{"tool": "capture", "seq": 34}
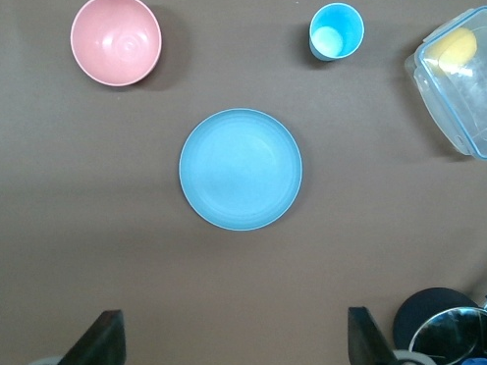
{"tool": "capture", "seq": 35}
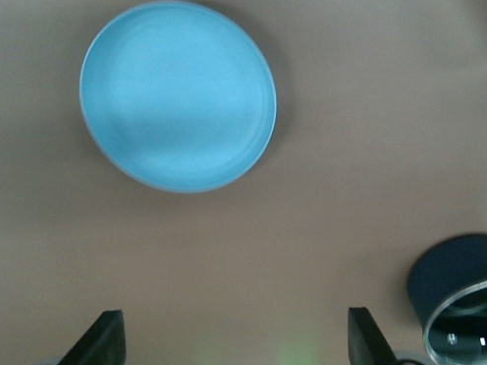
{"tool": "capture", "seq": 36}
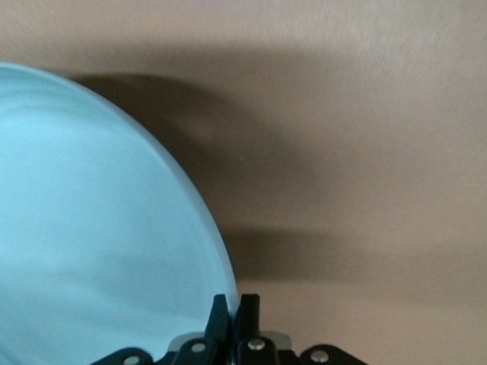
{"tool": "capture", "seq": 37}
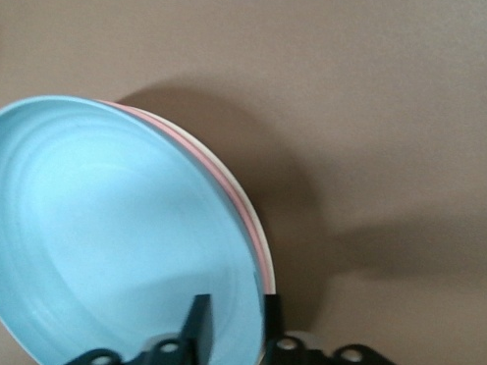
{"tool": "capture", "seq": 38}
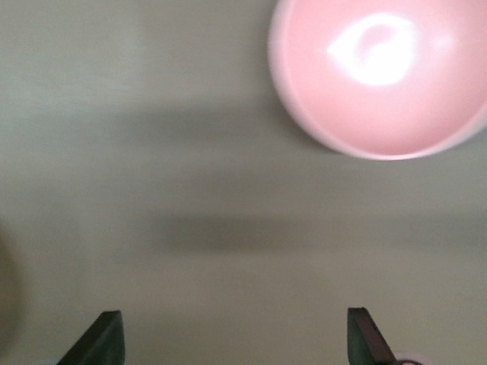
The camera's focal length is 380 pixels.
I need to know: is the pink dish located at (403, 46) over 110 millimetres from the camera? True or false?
true

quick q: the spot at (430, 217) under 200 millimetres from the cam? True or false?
false

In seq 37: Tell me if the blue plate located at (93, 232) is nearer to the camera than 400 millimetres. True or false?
true

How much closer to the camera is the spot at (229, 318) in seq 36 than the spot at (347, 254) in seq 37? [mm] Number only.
57

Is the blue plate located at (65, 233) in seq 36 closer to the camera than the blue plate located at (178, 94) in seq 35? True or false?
true

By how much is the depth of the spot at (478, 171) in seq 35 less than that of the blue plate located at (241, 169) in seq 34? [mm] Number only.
201

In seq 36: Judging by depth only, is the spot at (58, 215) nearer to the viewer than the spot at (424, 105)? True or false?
false

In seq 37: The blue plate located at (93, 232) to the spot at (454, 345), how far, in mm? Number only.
206

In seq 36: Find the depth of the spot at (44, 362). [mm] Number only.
228

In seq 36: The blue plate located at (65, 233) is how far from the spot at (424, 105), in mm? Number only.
191

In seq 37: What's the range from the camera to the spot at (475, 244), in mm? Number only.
175

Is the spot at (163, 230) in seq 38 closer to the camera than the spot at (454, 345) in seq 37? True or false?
false

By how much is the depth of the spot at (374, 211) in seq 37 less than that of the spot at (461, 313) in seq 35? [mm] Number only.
317

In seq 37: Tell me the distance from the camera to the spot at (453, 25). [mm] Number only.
161

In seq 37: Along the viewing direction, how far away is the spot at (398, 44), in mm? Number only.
171

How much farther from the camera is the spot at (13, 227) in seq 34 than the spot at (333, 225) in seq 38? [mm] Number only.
379

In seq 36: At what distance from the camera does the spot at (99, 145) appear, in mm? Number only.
174

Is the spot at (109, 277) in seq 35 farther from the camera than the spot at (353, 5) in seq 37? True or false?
true

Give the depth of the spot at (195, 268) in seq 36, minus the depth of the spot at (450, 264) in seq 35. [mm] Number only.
-275

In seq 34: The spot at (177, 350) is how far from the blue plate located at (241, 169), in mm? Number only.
346

